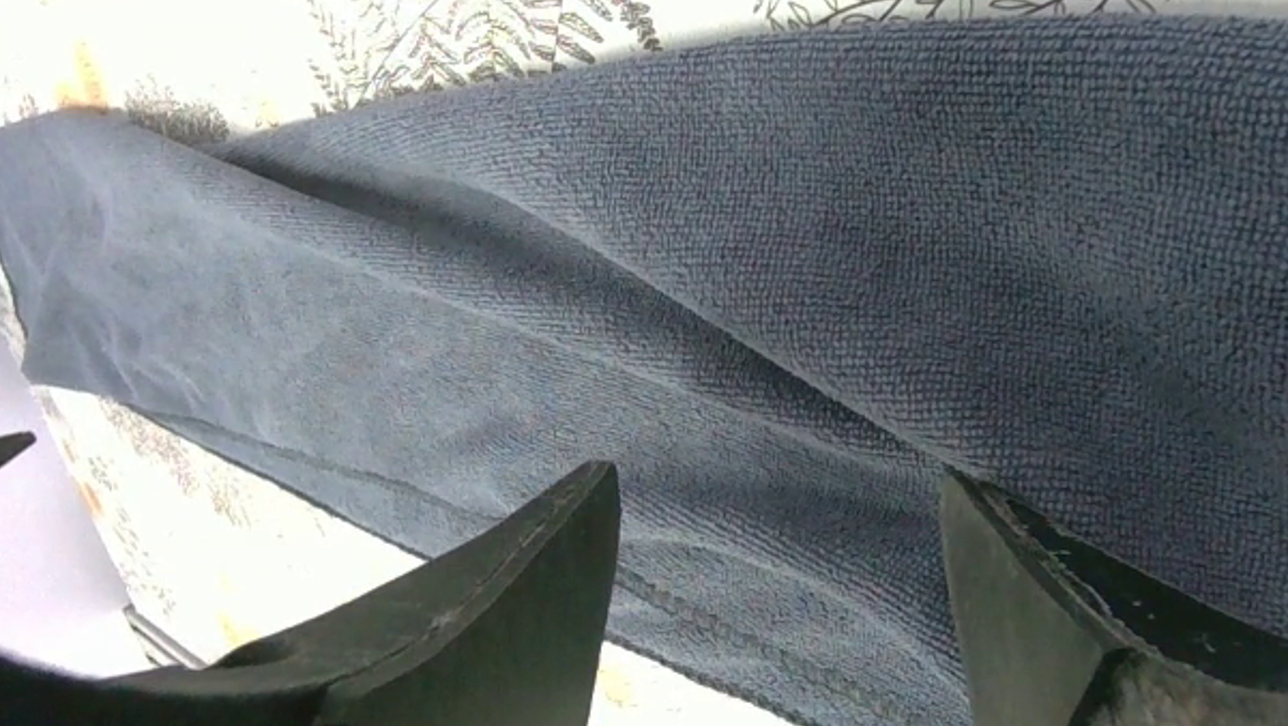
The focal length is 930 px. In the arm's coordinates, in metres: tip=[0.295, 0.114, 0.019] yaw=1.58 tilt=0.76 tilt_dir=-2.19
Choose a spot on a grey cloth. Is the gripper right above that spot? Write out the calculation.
Grey cloth: at (1046, 252)
Spot straight below the gripper: (839, 436)
Error right in the image ≈ 0.032 m
Error up in the image ≈ 0.041 m
Image right, in the arm's axes = (cos(yaw), sin(yaw)) = (cos(1.58), sin(1.58)) = (-0.009, 1.000)
Image up, in the arm's axes = (-sin(yaw), cos(yaw)) = (-1.000, -0.009)
Move = error right × image right + error up × image up = 0.032 × (-0.009, 1.000) + 0.041 × (-1.000, -0.009) = (-0.041, 0.032) m
New position = tip + move = (0.295, 0.114) + (-0.041, 0.032) = (0.254, 0.146) m
Distance to move = √((-0.041)² + 0.032²) = 0.052 m
Lined up (within 0.02 m)? 0.052 ≥ 0.02, so no
